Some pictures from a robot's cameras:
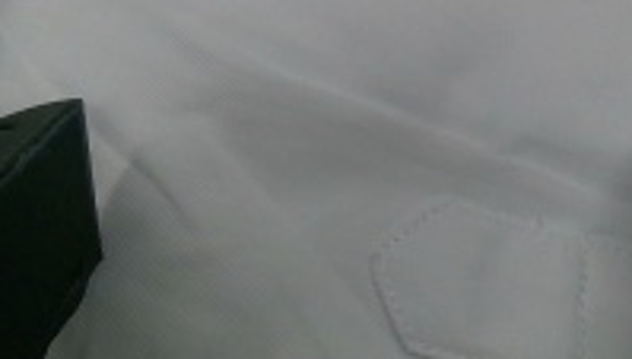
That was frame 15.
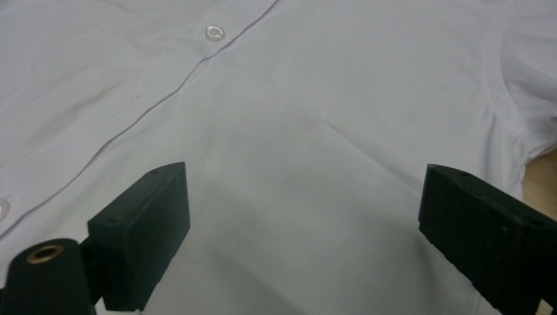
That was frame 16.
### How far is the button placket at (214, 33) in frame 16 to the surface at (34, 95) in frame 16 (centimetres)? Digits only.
10.6

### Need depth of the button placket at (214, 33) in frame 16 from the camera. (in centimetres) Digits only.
17.6

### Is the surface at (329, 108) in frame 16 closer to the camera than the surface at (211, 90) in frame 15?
nope

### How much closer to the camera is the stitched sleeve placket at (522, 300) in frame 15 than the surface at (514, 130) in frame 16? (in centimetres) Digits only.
2.4

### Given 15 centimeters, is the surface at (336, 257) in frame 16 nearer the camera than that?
yep

